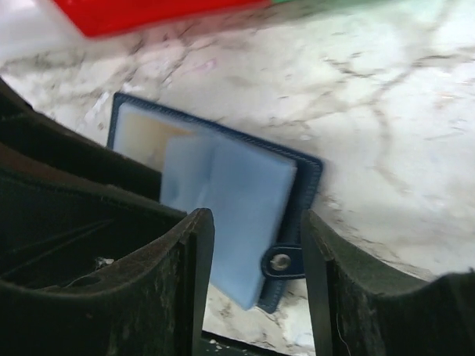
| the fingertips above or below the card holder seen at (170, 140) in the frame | below |
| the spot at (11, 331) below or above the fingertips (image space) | below |
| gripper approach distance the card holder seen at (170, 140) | 7.6 centimeters |
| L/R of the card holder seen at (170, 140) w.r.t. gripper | left |
